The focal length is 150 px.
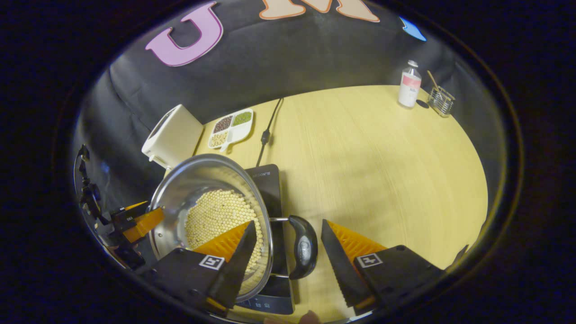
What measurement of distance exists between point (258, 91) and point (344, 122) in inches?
11.84

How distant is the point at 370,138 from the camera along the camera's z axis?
287 millimetres

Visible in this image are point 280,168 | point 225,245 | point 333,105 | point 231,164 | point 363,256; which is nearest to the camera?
point 363,256

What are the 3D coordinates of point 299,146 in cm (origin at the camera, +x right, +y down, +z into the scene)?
(2.4, -5.1, 32.7)

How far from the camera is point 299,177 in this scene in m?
0.286

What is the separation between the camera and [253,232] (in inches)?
5.12

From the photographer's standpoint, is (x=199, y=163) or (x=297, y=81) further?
(x=297, y=81)

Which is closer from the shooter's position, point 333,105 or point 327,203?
point 327,203

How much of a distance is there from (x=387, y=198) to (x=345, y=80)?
0.437m

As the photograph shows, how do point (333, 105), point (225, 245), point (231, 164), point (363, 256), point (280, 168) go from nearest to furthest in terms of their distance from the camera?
point (363, 256) < point (225, 245) < point (231, 164) < point (280, 168) < point (333, 105)

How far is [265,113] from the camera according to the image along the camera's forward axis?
42.9cm

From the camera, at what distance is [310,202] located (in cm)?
25.2

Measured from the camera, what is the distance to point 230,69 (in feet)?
1.039

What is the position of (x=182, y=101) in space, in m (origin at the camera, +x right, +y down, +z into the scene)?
(-0.384, -0.261, 0.365)

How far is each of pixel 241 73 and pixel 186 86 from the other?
0.208 m

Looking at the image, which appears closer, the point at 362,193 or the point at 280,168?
the point at 362,193

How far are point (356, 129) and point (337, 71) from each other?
0.826ft

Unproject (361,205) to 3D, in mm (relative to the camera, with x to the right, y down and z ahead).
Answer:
(128, 80, 223)

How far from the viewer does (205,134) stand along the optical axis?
1.475 feet

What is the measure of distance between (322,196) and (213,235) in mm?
211

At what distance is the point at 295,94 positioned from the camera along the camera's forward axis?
1.480 feet

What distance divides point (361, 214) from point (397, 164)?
0.145m

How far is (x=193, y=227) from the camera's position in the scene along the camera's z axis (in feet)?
0.696
